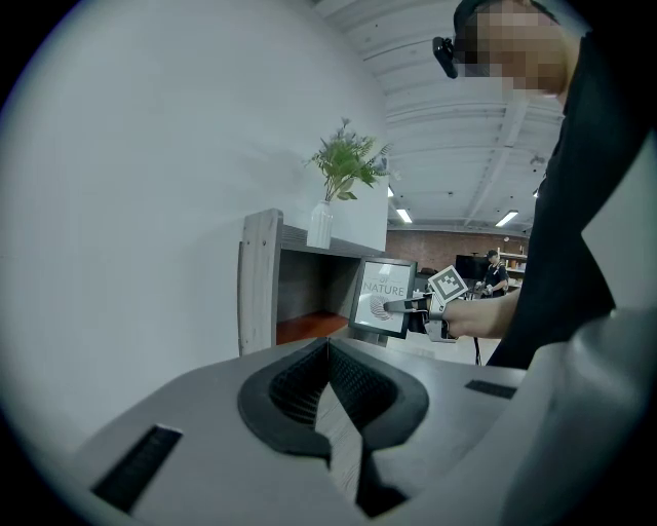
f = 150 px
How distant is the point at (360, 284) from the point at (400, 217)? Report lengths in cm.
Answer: Approximately 449.3 centimeters.
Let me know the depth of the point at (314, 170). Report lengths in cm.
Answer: Roughly 44.6 centimeters.
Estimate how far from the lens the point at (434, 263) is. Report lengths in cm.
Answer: It's 410.3 centimeters away.
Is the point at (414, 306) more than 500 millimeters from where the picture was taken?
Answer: No.
